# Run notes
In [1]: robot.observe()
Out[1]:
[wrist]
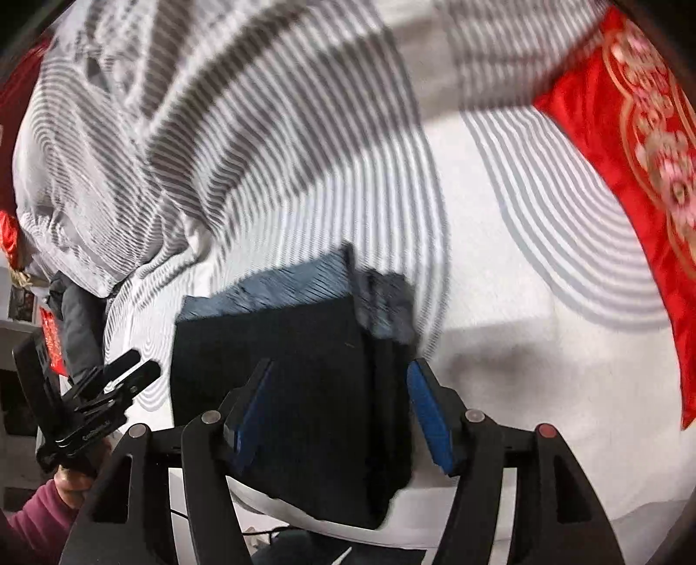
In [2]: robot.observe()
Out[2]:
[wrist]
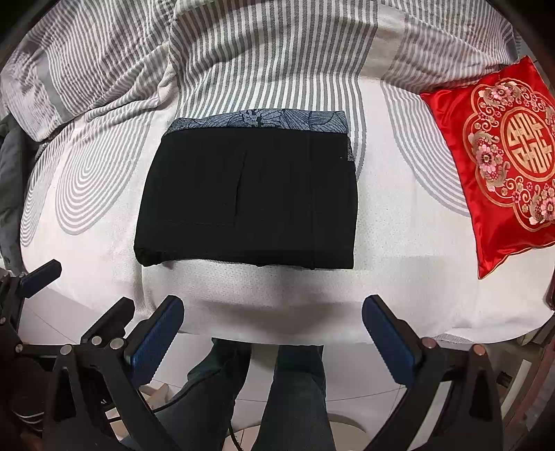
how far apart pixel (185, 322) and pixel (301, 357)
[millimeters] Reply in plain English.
From pixel (185, 322) to pixel (301, 357) it is 315 millimeters.
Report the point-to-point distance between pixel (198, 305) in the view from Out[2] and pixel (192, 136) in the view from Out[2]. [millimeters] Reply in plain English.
A string stretched from pixel (198, 305) in the view from Out[2] to pixel (192, 136) in the view from Out[2] would measure 246 millimeters.
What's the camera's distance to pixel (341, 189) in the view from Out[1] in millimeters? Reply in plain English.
The depth at pixel (341, 189) in the view from Out[1] is 305 millimeters.
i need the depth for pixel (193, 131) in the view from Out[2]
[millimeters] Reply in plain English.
Relative to the camera, pixel (193, 131) in the view from Out[2] sits at a depth of 246 millimeters.
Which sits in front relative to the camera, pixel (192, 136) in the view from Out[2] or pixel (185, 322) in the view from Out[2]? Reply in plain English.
Checking pixel (192, 136) in the view from Out[2] against pixel (185, 322) in the view from Out[2], the one with less depth is pixel (192, 136) in the view from Out[2].
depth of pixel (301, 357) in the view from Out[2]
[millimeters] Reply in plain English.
Pixel (301, 357) in the view from Out[2] is at a depth of 481 millimeters.
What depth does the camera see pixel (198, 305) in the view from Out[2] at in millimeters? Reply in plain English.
The z-distance from the camera to pixel (198, 305) in the view from Out[2] is 307 millimeters.
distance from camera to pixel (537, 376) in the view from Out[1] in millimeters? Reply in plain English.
Pixel (537, 376) in the view from Out[1] appears at a camera distance of 161 millimeters.
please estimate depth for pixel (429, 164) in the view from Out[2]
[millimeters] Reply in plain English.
The range from the camera to pixel (429, 164) in the view from Out[2] is 286 millimeters.
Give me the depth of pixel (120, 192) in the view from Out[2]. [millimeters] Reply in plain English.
The camera is separated from pixel (120, 192) in the view from Out[2] by 332 millimeters.
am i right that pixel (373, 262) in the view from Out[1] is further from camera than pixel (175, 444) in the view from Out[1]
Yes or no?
Yes.
